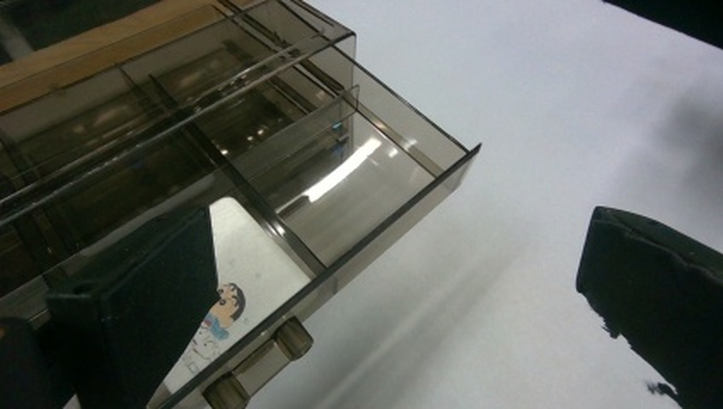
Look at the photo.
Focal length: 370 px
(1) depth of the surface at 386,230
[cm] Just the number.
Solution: 13.0
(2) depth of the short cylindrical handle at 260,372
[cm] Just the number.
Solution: 11.4
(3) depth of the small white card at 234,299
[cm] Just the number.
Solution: 13.3
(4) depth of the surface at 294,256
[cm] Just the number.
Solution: 14.5
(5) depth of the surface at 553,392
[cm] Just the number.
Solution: 18.8
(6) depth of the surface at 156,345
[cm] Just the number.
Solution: 6.7
